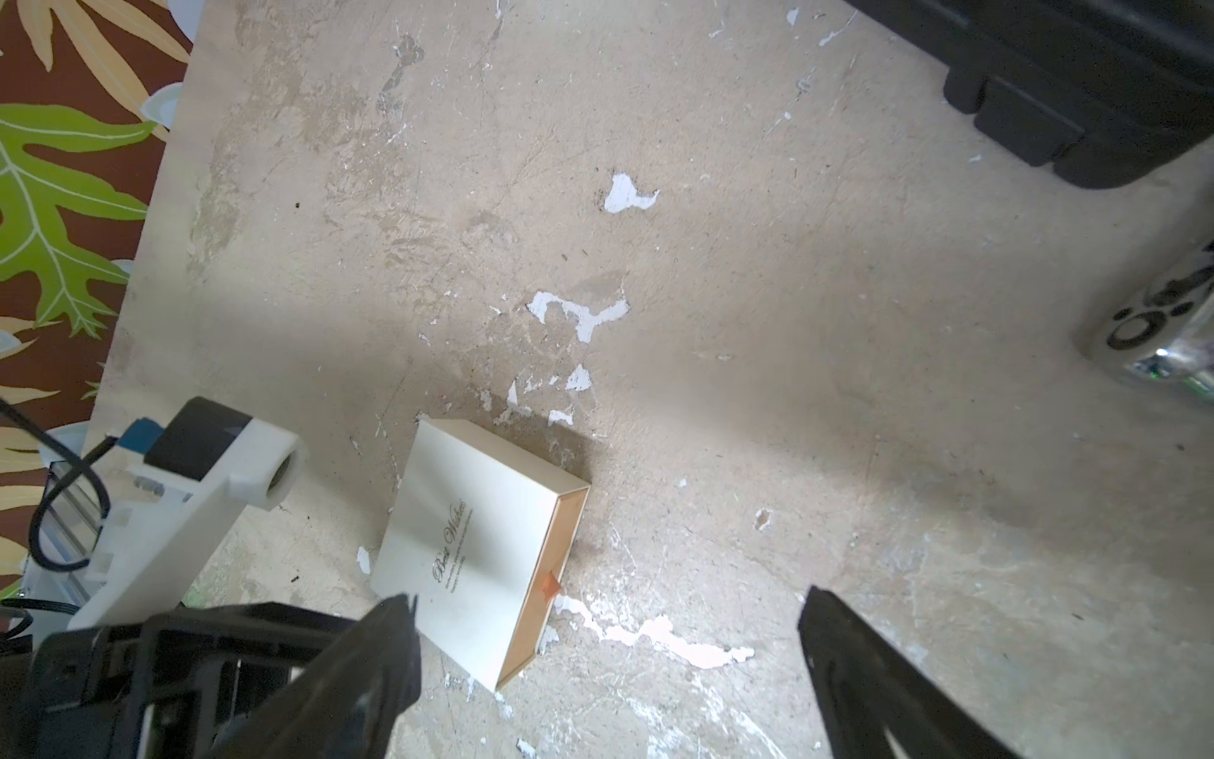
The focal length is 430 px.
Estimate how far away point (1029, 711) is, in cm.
15.1
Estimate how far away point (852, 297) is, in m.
0.186
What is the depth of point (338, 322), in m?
0.320
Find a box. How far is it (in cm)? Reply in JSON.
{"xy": [473, 546], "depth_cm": 20.9}
